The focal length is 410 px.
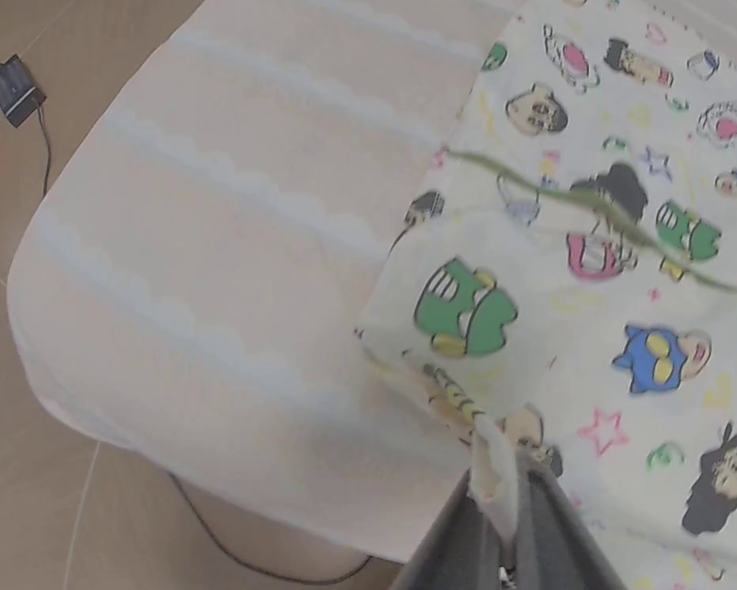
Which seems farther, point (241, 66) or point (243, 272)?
point (241, 66)

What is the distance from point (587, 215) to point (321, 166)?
0.15m

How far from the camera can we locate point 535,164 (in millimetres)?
209

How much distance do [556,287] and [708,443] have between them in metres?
0.13

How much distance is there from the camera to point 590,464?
0.17 metres

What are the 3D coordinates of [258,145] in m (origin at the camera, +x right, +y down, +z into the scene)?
(-0.065, -0.082, 0.230)

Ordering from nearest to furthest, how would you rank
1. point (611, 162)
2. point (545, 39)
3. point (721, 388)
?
point (721, 388) → point (611, 162) → point (545, 39)

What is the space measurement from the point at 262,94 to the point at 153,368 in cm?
16.4

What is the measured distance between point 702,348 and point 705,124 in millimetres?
184

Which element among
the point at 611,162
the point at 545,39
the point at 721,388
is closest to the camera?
the point at 721,388

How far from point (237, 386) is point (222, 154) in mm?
125

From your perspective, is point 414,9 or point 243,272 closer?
point 243,272

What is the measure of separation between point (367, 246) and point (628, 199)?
0.490ft

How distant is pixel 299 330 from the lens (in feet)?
0.65

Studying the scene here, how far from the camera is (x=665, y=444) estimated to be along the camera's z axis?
17.0 cm

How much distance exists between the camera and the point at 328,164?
0.738ft

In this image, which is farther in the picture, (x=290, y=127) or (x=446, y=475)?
(x=290, y=127)

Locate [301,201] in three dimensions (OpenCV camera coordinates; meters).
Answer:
(-0.036, -0.048, 0.218)

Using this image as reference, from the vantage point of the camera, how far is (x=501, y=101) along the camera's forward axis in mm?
226

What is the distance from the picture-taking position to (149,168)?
22.9 centimetres

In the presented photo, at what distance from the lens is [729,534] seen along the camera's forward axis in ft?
0.50

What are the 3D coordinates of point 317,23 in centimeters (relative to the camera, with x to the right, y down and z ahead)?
(-4.6, -18.6, 26.0)

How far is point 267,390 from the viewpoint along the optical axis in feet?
0.63
